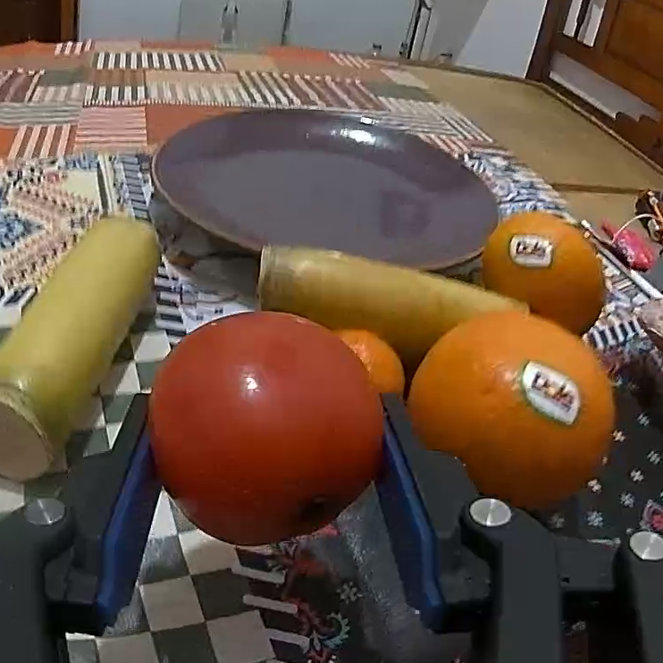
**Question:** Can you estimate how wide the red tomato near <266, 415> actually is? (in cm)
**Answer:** 4.3 cm

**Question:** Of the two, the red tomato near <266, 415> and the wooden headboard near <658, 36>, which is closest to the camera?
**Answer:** The red tomato

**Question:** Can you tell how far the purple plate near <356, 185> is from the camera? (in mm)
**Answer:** 326 mm

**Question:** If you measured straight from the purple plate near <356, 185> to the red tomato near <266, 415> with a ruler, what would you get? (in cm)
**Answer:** 25.3 cm

